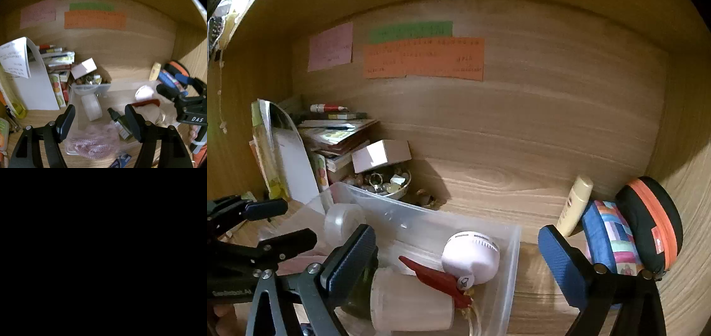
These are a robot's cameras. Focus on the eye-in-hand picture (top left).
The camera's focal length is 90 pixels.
1. Need the closer of the point at (x=131, y=41) and the dark bottle at (x=119, y=122) to the camera. Use a full sentence.
Looking at the point at (x=131, y=41) and the dark bottle at (x=119, y=122), the camera sits closer to the dark bottle at (x=119, y=122).
2. Next: the point at (x=163, y=44) or the point at (x=120, y=107), which is closer to the camera? Use a full sentence.
In this photo, of the point at (x=163, y=44) and the point at (x=120, y=107), the one closer to the camera is the point at (x=120, y=107).
3. In the actual world, the point at (x=170, y=98) is how far from the point at (x=120, y=107)? Roughly is fine. Use a full sentence.
The distance of the point at (x=170, y=98) from the point at (x=120, y=107) is about 7 inches.
4. Tell me the distance from the viewpoint to the point at (x=101, y=118). Roughly is fine. Tell me briefly.
The point at (x=101, y=118) is at a depth of 9 inches.
5. I need the actual distance from the point at (x=97, y=64) to the dark bottle at (x=119, y=122), not the on-screen one. Roughly is fine. Use a full sentence.
The distance separating the point at (x=97, y=64) and the dark bottle at (x=119, y=122) is roughly 9 inches.
6. the depth at the point at (x=161, y=93)? Roughly is fine. Use a full sentence.
The range from the camera to the point at (x=161, y=93) is 5 inches.
7. Which one is farther, camera-wise: the point at (x=170, y=98) or the point at (x=97, y=64)? Use a full sentence.
Measured from the camera, the farther of the point at (x=170, y=98) and the point at (x=97, y=64) is the point at (x=97, y=64).
8. How far is the point at (x=101, y=118) away from the point at (x=131, y=41)? Roughly is fine. Use a full sentence.
Measured in 3D, the distance from the point at (x=101, y=118) to the point at (x=131, y=41) is 11 inches.
